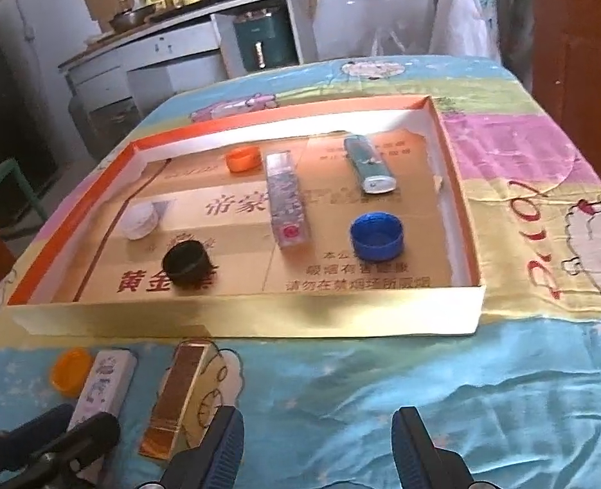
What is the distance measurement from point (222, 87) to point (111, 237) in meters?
0.390

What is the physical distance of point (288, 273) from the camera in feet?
0.742

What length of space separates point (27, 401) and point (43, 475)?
0.116 metres

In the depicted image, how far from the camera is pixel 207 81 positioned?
1.933 m

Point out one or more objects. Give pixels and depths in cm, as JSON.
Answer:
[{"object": "gold box", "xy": [172, 399], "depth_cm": 16.0}]

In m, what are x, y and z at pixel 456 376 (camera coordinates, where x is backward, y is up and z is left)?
(-0.156, -0.056, -0.068)

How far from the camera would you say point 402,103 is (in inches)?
12.75

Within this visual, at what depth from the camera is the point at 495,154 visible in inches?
11.44

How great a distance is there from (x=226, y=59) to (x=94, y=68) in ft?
2.254

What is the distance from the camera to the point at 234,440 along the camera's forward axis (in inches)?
4.01

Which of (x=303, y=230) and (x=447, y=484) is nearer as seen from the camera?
(x=447, y=484)

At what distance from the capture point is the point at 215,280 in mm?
237

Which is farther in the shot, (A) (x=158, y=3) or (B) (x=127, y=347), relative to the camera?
(A) (x=158, y=3)

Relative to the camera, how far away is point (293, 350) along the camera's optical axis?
0.185 metres

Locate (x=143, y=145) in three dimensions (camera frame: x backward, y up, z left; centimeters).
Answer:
(-39.0, 10.9, 16.5)

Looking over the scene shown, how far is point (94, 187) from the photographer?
0.332m

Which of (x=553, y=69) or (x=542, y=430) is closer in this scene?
(x=542, y=430)

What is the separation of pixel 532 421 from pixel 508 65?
159.6cm
